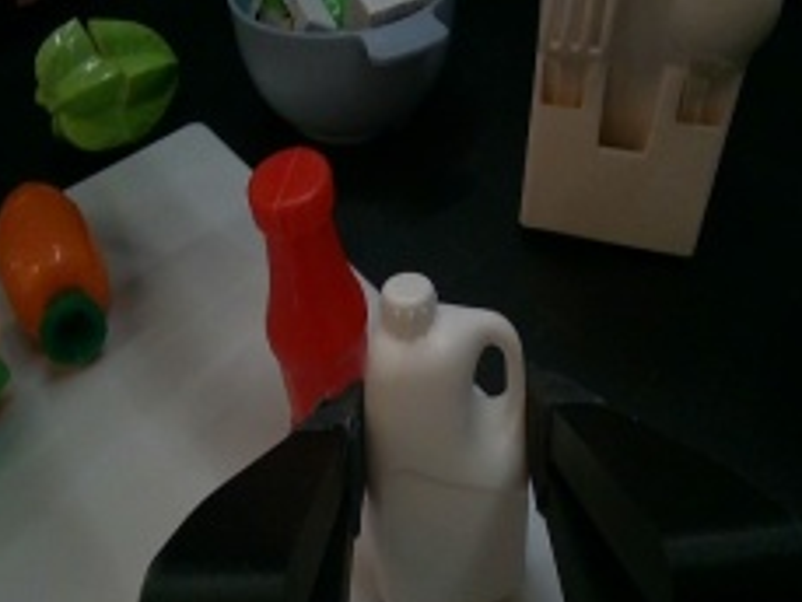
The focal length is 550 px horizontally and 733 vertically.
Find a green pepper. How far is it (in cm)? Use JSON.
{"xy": [103, 68], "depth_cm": 28.6}
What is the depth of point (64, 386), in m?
0.203
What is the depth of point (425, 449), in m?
0.122
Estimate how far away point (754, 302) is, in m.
0.214
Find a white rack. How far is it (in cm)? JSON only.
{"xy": [653, 61], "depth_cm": 19.0}
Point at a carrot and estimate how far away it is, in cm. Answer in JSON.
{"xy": [47, 264], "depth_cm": 19.7}
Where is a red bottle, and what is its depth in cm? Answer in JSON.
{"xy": [306, 299], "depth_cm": 14.2}
